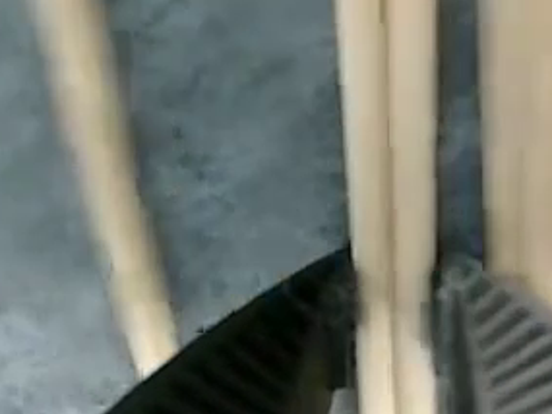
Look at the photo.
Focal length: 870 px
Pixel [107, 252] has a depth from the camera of 12 centimeters.
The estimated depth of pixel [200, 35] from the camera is 11 centimeters.
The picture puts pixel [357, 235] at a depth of 12 centimeters.
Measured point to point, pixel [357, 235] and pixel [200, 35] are 3 centimeters apart.
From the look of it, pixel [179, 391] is 10 centimeters from the camera.
